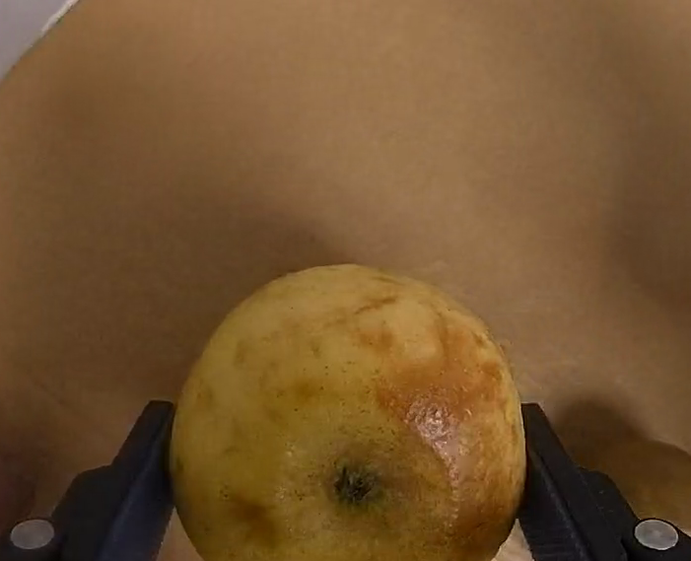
1. How much distance separates the camera from point x=610, y=66? Tell me briefly.
Close to 18.3 centimetres.
2. At what distance from the camera does point x=147, y=350 appear? Tell me briefly.
Depth: 14.4 centimetres.
3. Along the viewing direction, how far away is point x=624, y=152? Answer in a sentence.
The camera is 17.8 centimetres from point x=624, y=152.
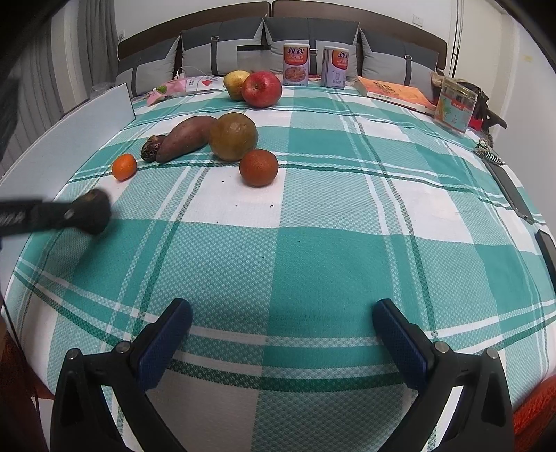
4. How much distance separates the camera from the book at pixel x=396, y=92? Tell me briefly.
Close to 40.4 centimetres.
5. At what distance from the camera does the small orange at pixel x=124, y=167 appear? Tell me briefly.
Depth: 17.9 centimetres.
6. Along the viewing direction, how far away is the sweet potato at pixel x=187, y=137? Answer in a sentence.
The camera is 19.7 centimetres from the sweet potato at pixel x=187, y=137.
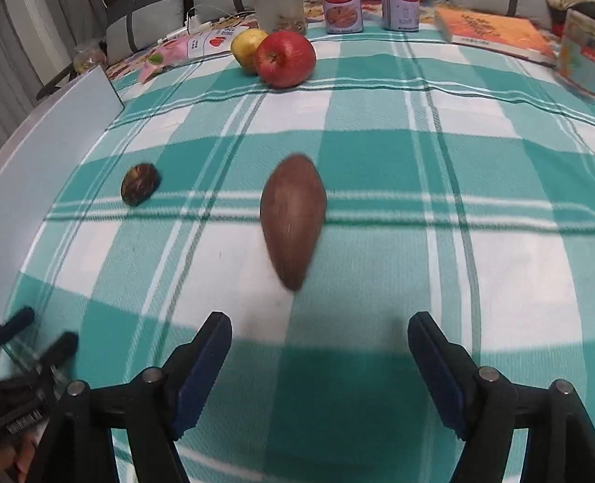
7. How much distance separates the camera from point x=539, y=280? Tell me briefly.
Close to 12.6 centimetres.
8. At what distance from the camera does the long brown pointed fruit at pixel x=294, y=218 appear? Tell me briefly.
Depth: 15.1 centimetres.
9. Along the viewing direction, how far away is the orange book at pixel x=491, y=31? Answer in a sentence.
The camera is 29.6 centimetres from the orange book at pixel x=491, y=31.
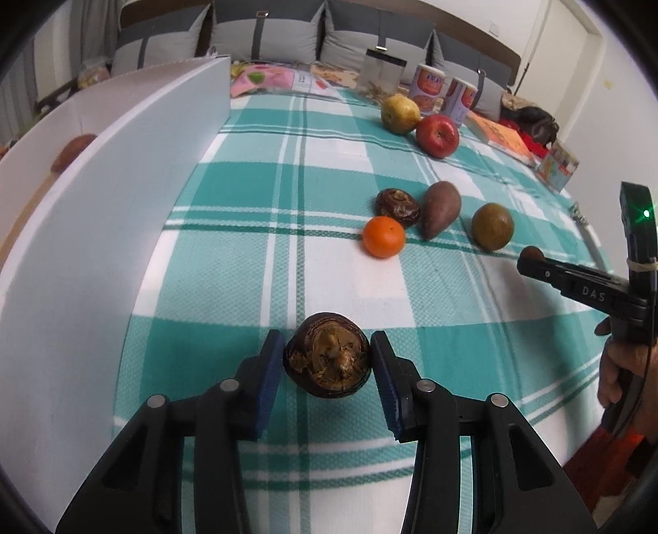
10. How much distance separates the camera from point x=431, y=337? Tell me briefly.
Close to 16.5 centimetres.
11. At what distance from the camera does point x=324, y=404 appear? Tell me briefly.
Depth: 13.1 centimetres.
12. Along the viewing direction, how far away is the orange tangerine at pixel x=383, y=236? Answer in a sentence.
The camera is 18.3 centimetres from the orange tangerine at pixel x=383, y=236.
